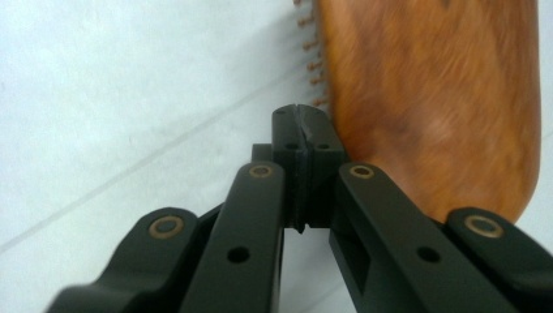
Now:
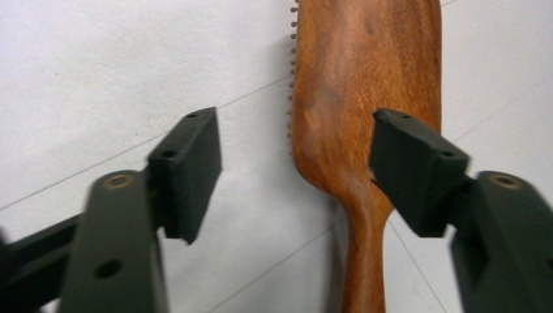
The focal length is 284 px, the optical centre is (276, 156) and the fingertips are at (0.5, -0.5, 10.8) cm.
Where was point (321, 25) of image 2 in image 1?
[363, 11]
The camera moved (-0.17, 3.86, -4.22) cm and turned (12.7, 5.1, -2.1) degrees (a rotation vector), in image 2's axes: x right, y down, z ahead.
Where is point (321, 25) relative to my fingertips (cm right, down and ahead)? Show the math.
In image 1: (363, 11)
Lens distortion: small
Without the rotation = (363, 11) rotated by (-12.7, -5.1, 2.1) degrees = (334, 88)
Parallax in y = 88 − 25 = 63 px
Pixels from centre = 88 − 156 = -68 px
Depth = (focal length × move down − pixels from centre × move ahead) / parallax = (284 × 3.86 − (-68) × (-4.22)) / 63 = (1096.24 − 286.96) / 63 = 809.28 / 63 = 12.8 cm
Right of the camera = (x − centre x) × depth / focal length = (321 − 276) × 12.8 / 284 = 2.0 cm
Down from the camera = (y − centre y) × depth / focal length = (25 − 156) × 12.8 / 284 = -5.9 cm
Offset = (right, down, depth) − fingertips = (2.0, -5.9, 12.8) − (0.5, -0.5, 10.8) = (1.5, -5.4, 2.0) cm
Between the fingers? no
